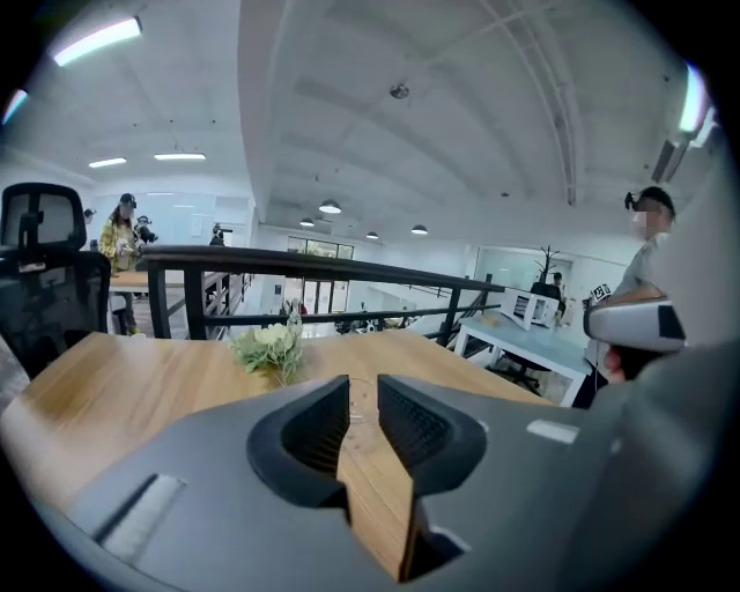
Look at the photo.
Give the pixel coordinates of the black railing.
<302, 267>
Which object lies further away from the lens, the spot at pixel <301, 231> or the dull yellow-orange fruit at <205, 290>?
not found
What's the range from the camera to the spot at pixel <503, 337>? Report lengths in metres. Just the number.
0.860
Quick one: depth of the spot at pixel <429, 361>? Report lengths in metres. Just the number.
0.513
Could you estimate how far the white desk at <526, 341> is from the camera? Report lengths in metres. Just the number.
0.790
